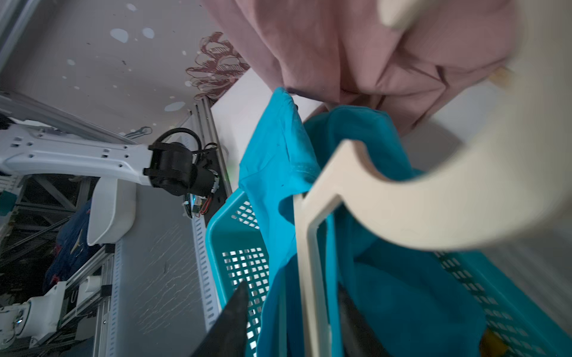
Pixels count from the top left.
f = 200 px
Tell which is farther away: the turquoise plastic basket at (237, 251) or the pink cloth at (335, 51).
The turquoise plastic basket.
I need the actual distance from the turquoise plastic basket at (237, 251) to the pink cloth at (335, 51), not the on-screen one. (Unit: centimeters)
31.4 centimetres.
